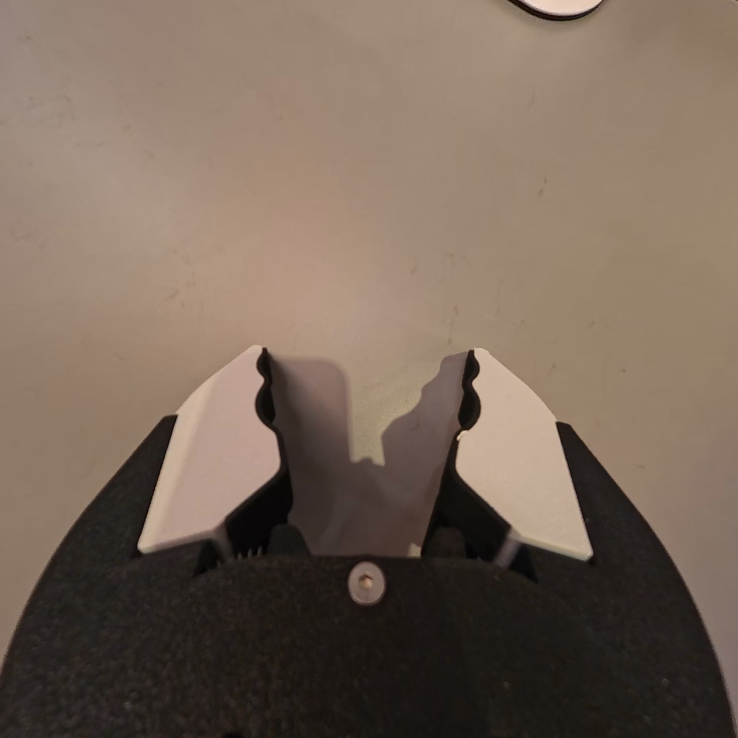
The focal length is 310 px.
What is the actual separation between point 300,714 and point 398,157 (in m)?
0.20

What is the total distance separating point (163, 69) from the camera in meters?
0.17

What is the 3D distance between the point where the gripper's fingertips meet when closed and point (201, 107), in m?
0.16

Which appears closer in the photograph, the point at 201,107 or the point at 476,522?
the point at 476,522

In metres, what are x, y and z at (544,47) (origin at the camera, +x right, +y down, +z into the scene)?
(0.098, -0.180, 0.174)

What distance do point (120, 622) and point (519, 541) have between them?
6.8cm

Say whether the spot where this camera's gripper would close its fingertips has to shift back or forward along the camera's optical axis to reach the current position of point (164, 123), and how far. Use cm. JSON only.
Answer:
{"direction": "forward", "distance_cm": 2.0}

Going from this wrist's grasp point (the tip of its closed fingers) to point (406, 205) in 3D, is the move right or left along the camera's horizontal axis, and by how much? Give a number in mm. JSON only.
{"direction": "right", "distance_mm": 19}

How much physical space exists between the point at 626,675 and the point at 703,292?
18.4 centimetres

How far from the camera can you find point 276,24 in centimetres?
17.5

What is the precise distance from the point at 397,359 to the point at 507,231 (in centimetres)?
8.6

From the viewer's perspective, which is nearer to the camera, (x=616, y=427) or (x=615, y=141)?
(x=616, y=427)

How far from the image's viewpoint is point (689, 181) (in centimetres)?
16.0

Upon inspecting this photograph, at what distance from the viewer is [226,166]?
0.524ft

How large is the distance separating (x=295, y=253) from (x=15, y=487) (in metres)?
0.16

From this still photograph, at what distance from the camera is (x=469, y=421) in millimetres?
101

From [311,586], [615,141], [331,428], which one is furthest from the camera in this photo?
[615,141]

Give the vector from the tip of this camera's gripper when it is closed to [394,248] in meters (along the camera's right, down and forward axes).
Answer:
(0.013, -0.050, 0.009)

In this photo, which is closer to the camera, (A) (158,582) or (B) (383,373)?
(A) (158,582)

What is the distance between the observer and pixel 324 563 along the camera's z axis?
0.170ft

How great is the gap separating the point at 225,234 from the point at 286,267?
0.118ft

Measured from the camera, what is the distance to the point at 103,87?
0.17 m

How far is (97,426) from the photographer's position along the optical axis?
13.7 centimetres

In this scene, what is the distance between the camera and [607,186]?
159mm

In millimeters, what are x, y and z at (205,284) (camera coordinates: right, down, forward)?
(-79, -41, 149)

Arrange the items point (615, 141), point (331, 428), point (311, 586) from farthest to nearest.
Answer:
point (615, 141)
point (331, 428)
point (311, 586)

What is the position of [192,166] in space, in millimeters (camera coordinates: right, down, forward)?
(-91, -104, 159)
